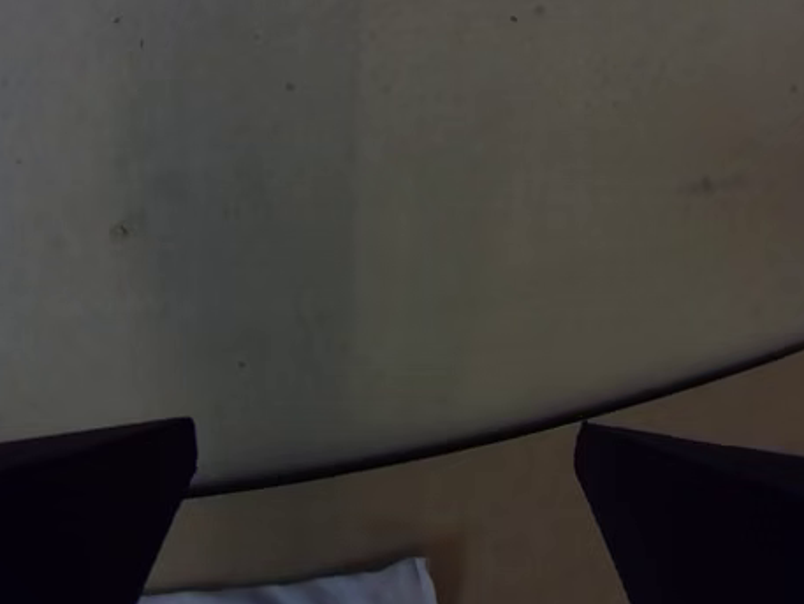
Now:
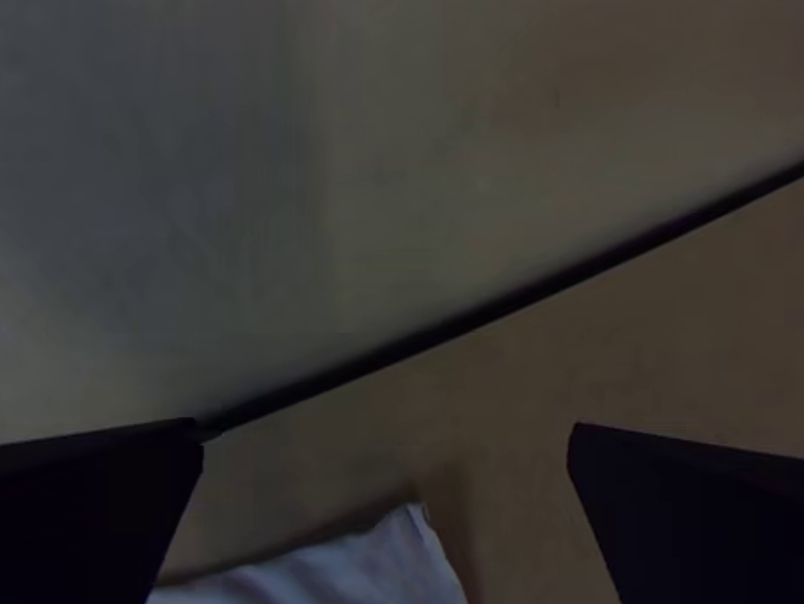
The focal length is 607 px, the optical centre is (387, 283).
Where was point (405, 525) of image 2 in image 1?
[410, 572]
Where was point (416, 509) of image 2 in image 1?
[420, 561]
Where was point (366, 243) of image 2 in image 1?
[424, 356]
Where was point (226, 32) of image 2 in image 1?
[372, 192]
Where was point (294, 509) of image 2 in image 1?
[322, 549]
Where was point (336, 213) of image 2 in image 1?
[409, 328]
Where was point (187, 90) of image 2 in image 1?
[339, 222]
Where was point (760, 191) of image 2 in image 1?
[736, 371]
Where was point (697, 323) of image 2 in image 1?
hidden
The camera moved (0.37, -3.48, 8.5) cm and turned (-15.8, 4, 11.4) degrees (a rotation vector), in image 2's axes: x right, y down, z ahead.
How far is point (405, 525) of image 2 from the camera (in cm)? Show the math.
Match in image 1: (410, 572)
Lens distortion: too large to triangulate
Depth ≈ 23.0 cm
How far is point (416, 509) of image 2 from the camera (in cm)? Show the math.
Match in image 1: (420, 561)
Lens distortion: too large to triangulate
Depth ≈ 23.0 cm
